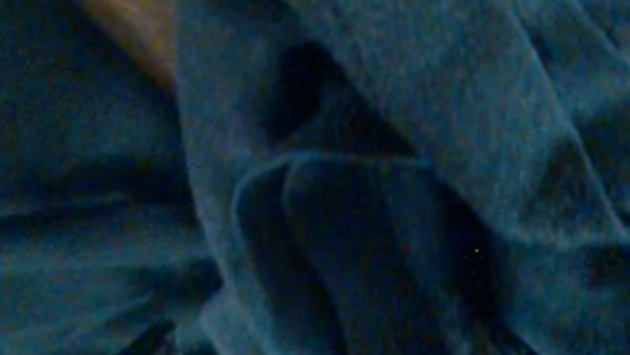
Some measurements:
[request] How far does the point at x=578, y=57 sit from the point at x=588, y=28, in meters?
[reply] ~0.004 meters.
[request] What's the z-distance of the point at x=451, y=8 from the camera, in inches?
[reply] ~3.3 inches.
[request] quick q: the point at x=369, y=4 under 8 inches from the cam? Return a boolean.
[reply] True
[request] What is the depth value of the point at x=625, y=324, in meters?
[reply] ~0.095 meters.
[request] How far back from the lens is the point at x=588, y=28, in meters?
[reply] ~0.081 meters.
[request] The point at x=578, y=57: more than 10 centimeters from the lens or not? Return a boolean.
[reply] False
